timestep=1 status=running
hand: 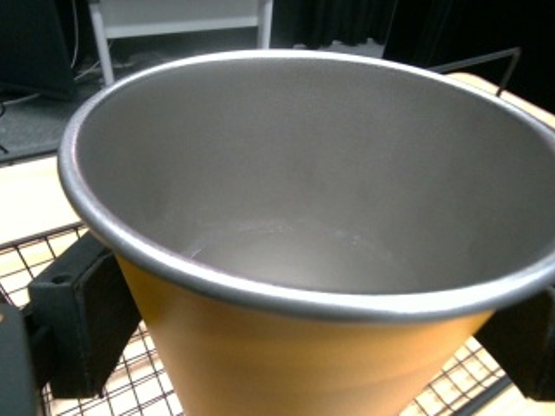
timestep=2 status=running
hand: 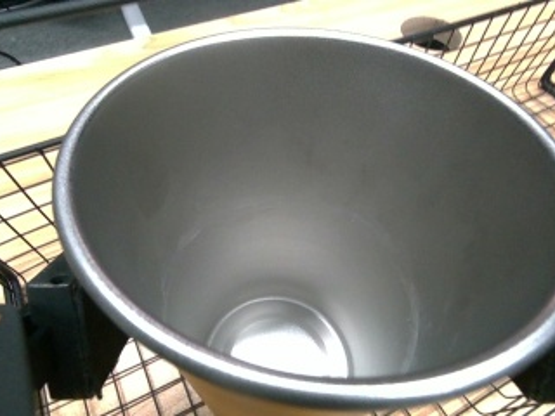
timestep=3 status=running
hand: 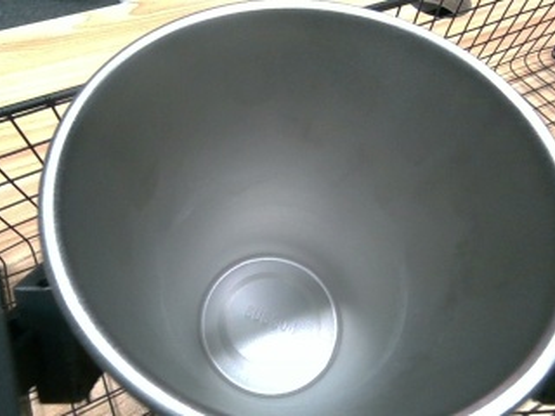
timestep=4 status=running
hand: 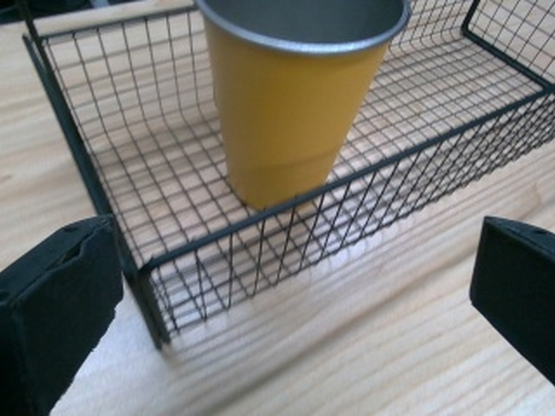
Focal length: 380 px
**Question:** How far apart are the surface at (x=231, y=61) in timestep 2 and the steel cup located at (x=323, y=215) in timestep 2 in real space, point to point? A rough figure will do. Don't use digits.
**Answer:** Two inches.

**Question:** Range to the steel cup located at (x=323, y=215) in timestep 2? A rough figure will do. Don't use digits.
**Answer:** Five inches.

